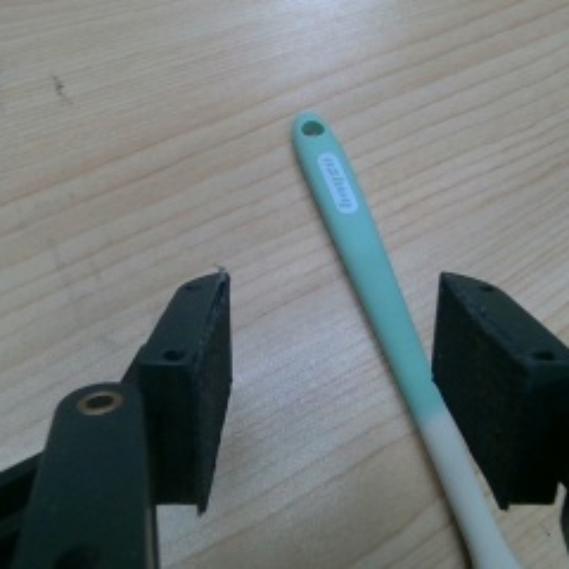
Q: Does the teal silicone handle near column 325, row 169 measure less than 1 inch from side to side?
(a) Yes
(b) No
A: (a) Yes
